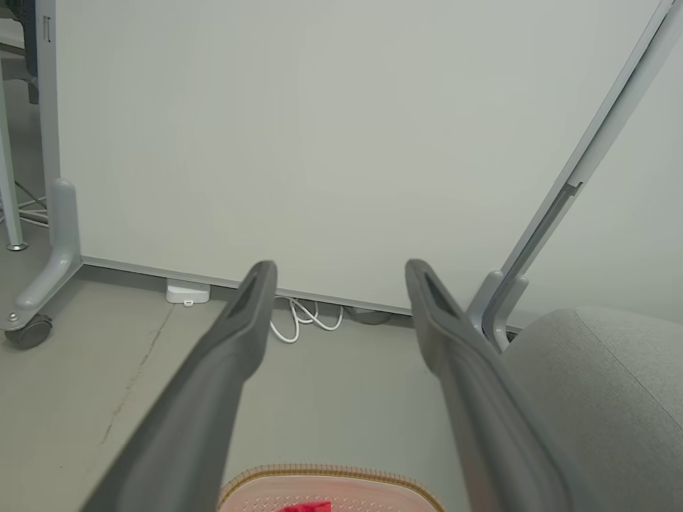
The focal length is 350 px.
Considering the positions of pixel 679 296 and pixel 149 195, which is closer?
pixel 149 195

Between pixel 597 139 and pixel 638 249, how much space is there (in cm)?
36.5

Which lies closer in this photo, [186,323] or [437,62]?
[437,62]

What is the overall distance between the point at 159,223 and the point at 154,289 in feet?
0.634

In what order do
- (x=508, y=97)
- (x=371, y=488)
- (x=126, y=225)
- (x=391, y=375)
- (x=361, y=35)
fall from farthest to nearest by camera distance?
1. (x=391, y=375)
2. (x=126, y=225)
3. (x=508, y=97)
4. (x=361, y=35)
5. (x=371, y=488)

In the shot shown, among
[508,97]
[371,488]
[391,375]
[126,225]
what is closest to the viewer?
[371,488]

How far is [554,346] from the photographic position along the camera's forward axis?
569mm

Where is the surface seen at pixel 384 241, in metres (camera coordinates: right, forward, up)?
(0.099, 0.778, 0.033)

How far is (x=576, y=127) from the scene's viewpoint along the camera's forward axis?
2.200 feet

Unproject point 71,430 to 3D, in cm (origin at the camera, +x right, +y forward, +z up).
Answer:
(-40.6, 52.3, -26.4)

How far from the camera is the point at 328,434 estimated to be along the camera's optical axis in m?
0.636

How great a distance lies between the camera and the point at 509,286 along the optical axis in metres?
0.888

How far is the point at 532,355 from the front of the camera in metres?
0.607

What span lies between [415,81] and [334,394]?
62.1cm

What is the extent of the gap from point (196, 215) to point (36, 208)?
601 millimetres

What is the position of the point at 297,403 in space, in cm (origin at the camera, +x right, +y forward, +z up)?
(-8.2, 67.0, -28.2)

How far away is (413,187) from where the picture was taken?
2.336ft

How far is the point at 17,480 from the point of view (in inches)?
17.81

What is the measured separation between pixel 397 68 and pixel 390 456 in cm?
69.4

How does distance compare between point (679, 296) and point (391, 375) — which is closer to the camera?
point (391, 375)

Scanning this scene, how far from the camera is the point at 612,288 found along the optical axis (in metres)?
0.926

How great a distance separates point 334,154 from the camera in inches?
26.00

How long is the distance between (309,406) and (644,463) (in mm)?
510
